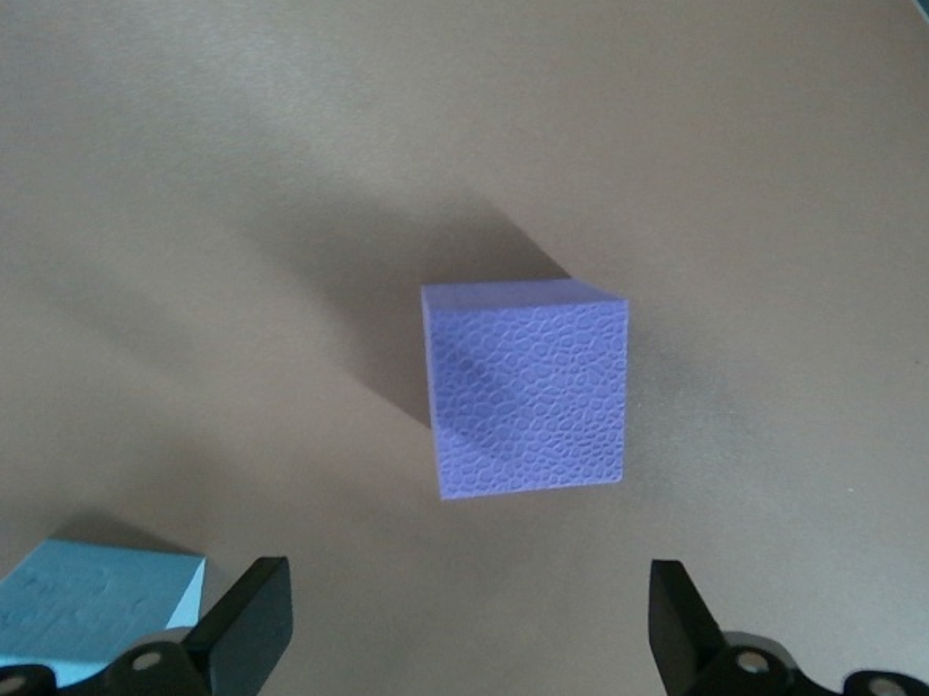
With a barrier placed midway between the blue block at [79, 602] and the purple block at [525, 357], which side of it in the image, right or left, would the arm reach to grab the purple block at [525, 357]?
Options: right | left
right
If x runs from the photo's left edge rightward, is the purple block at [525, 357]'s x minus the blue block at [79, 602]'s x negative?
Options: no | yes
no
